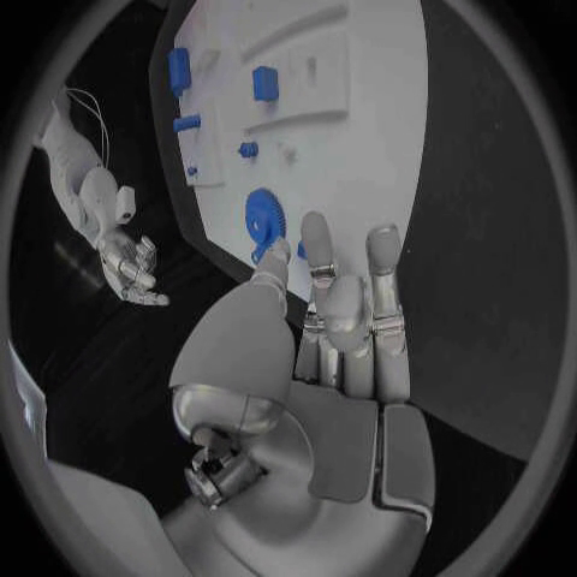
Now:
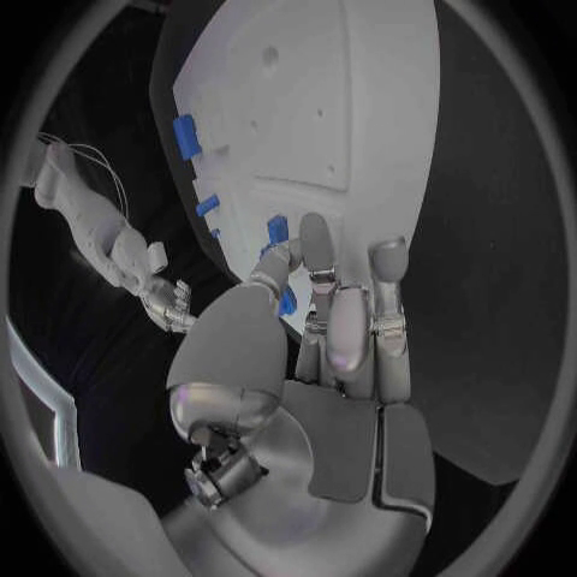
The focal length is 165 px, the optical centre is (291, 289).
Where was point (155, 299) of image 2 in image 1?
[113, 251]
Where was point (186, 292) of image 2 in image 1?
[151, 251]
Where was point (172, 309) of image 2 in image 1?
[128, 263]
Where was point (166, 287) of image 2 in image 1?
[130, 244]
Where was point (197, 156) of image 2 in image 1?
[186, 94]
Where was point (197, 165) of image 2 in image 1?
[184, 104]
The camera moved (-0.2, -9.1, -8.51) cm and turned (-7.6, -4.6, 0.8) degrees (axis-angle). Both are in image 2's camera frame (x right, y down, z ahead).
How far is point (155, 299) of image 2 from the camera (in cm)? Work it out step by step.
Match in image 1: (113, 251)
Lens distortion: too large to triangulate
Estimated depth ≈ 27.1 cm
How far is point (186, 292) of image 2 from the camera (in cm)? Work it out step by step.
Match in image 1: (151, 251)
Lens distortion: too large to triangulate
Estimated depth ≈ 31.7 cm
